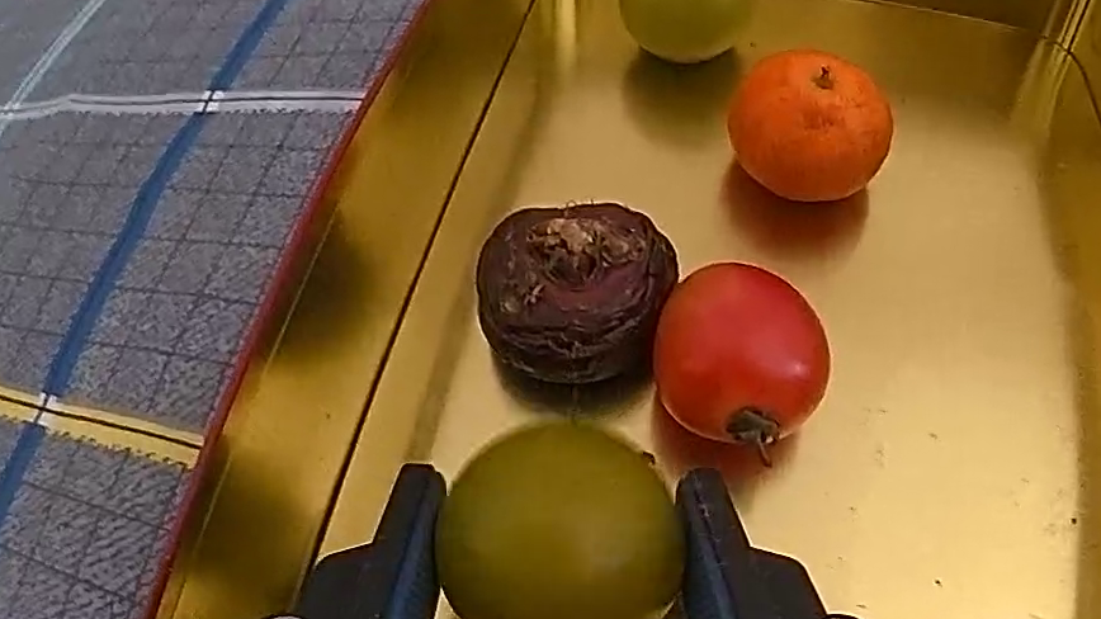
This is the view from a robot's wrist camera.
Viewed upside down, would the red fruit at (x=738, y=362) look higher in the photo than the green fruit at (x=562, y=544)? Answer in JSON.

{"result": "no"}

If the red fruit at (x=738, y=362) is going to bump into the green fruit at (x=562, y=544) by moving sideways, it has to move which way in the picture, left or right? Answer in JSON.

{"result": "left"}

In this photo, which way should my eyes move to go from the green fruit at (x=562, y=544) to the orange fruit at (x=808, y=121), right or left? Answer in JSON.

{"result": "right"}

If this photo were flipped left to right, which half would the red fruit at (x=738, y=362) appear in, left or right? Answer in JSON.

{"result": "left"}

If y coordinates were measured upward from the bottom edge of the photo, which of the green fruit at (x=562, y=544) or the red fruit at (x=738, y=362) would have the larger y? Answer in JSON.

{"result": "the red fruit"}

